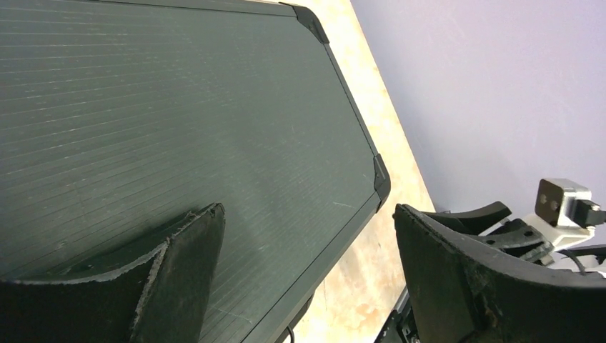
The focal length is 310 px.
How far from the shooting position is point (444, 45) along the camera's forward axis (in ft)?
2.181

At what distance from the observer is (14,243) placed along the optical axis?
0.094m

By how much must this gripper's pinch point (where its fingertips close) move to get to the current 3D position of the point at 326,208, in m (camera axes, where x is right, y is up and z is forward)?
(0.013, -0.007, 0.069)

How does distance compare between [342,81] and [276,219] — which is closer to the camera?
[276,219]

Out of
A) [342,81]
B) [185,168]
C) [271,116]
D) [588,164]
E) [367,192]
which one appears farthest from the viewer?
[588,164]

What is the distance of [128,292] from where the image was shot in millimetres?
71

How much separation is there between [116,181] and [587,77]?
745mm

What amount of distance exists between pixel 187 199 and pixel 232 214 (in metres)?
0.025

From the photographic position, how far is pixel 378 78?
62.4cm

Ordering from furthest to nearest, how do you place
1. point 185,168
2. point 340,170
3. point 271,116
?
point 340,170 → point 271,116 → point 185,168

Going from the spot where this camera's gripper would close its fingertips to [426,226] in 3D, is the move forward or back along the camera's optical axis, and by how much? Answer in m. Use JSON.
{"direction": "back", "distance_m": 0.039}

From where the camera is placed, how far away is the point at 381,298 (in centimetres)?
42.1

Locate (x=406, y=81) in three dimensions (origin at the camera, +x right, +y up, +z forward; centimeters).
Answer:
(23.4, 21.2, 72.8)

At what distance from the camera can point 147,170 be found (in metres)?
0.131

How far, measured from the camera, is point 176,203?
5.40 inches

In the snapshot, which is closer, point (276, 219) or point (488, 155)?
point (276, 219)

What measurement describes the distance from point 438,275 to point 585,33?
68.4 centimetres

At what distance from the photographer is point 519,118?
626mm

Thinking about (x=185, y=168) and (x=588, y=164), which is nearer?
(x=185, y=168)

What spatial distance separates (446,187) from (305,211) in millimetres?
643

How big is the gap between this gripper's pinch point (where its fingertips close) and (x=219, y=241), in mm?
43

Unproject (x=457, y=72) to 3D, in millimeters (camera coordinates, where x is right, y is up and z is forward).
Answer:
(325, 215, 665)

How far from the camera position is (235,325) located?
0.142 m

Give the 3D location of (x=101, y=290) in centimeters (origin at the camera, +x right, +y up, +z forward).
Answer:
(-4.2, -2.4, 6.2)

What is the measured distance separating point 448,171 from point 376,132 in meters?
0.294

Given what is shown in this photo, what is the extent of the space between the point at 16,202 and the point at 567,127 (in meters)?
0.774

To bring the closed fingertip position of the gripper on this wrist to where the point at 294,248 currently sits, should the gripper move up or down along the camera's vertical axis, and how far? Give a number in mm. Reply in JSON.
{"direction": "down", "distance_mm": 27}
